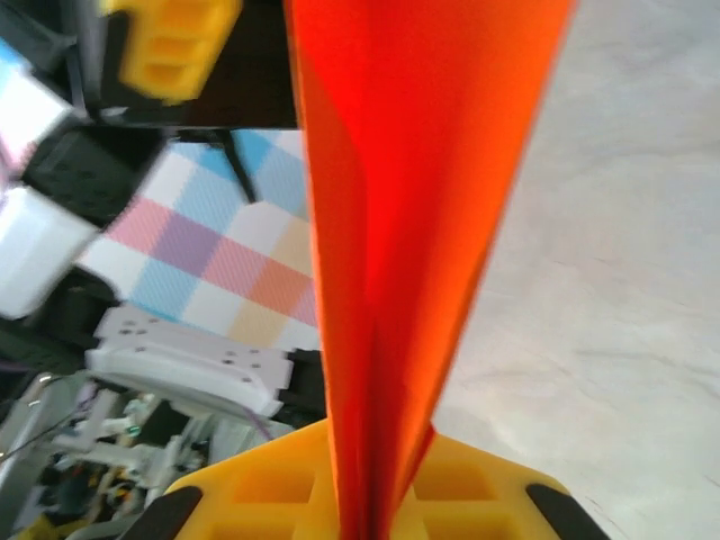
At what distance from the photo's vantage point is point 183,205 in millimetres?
708

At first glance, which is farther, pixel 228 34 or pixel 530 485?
pixel 228 34

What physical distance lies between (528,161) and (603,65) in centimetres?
12.7

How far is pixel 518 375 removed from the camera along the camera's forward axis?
0.410 meters

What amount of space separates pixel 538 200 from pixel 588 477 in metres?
0.288

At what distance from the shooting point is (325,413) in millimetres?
483

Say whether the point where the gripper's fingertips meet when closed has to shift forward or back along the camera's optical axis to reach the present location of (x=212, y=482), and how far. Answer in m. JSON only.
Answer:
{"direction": "back", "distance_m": 0.029}

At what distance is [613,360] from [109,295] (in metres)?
0.463

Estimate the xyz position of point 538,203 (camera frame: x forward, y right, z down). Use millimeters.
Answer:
(487, 203, -76)

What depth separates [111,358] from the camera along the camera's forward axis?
42.1cm

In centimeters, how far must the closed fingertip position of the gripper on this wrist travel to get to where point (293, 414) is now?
40.8

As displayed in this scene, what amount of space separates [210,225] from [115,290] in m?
0.294

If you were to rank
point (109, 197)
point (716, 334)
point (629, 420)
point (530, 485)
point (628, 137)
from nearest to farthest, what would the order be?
point (530, 485) → point (109, 197) → point (716, 334) → point (629, 420) → point (628, 137)

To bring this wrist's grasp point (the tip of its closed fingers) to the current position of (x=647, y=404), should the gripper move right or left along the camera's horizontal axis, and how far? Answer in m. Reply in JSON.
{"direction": "right", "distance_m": 0.201}

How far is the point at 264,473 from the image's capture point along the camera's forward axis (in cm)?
7.0

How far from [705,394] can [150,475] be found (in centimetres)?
137.9

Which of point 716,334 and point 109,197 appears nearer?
point 109,197

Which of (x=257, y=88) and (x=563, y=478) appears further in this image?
(x=563, y=478)

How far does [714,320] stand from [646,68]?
0.283 meters

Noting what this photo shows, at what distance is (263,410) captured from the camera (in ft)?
1.548

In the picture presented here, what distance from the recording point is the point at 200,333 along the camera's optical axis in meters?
0.473

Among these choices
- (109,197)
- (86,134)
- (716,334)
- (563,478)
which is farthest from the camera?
(563,478)

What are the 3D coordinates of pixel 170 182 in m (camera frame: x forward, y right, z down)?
(0.690, -0.289, -0.140)

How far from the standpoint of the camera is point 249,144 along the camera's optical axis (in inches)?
27.60

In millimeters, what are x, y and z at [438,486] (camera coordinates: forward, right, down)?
(70, 13, 34)

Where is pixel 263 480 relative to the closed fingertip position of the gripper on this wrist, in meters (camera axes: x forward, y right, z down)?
(-0.022, -0.016, -0.002)

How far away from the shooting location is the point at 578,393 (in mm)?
350
